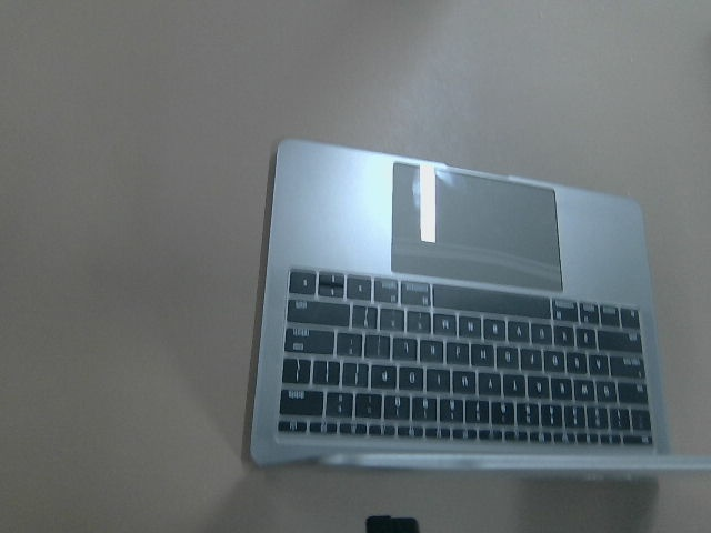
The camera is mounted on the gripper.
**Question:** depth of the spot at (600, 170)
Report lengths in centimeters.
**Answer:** The spot at (600, 170) is at a depth of 44.3 cm.

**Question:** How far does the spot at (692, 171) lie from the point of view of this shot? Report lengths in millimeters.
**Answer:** The camera sees the spot at (692, 171) at a depth of 473 mm.

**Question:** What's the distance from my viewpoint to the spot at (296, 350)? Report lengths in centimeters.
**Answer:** The camera sees the spot at (296, 350) at a depth of 32.5 cm.

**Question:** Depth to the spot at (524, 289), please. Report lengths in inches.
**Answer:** Looking through the camera, the spot at (524, 289) is about 15.0 in away.

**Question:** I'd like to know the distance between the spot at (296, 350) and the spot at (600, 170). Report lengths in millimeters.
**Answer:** In the real scene, the spot at (296, 350) and the spot at (600, 170) are separated by 306 mm, point to point.

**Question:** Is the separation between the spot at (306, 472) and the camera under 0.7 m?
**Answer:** Yes.

